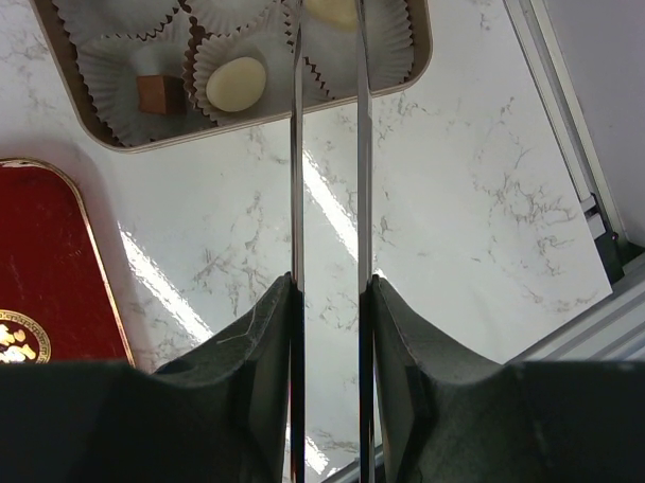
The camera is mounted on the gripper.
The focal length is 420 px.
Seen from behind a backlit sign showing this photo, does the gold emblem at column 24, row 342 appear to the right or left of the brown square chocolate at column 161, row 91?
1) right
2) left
1
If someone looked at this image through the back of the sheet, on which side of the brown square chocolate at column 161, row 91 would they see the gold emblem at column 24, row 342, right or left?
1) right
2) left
1
